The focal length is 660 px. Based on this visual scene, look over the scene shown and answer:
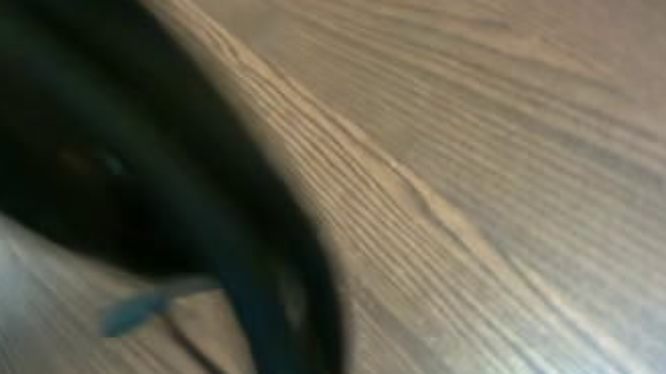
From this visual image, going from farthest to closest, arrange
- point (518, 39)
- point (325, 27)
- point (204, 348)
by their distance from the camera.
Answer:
1. point (325, 27)
2. point (518, 39)
3. point (204, 348)

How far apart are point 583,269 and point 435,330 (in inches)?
3.46

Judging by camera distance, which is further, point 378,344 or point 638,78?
point 638,78

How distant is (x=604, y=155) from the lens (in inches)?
15.76

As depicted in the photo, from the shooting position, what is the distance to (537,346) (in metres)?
0.362

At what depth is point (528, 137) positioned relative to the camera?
0.418 meters

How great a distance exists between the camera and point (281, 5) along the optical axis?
1.721ft

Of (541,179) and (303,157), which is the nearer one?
(541,179)

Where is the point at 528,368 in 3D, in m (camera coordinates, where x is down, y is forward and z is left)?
(0.099, 0.358, -0.105)

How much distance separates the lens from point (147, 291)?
0.445 m

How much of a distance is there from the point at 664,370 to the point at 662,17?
0.219m

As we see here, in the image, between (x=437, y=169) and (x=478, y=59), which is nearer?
(x=437, y=169)

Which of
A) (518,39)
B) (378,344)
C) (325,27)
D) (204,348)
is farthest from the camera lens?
(325,27)

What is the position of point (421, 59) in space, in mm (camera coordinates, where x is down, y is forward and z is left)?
(-86, 466, -59)

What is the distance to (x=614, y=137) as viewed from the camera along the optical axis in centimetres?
40.4

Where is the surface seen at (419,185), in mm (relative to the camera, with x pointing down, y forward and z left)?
(0, 424, -54)

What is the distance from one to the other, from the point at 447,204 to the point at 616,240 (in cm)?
9.6

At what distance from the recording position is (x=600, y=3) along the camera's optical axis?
0.448 metres

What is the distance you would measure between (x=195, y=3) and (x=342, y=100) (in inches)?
6.85

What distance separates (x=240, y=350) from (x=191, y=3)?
30.2 cm

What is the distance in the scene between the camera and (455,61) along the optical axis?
0.457 meters

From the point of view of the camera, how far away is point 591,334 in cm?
35.7

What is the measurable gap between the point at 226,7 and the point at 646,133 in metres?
0.324
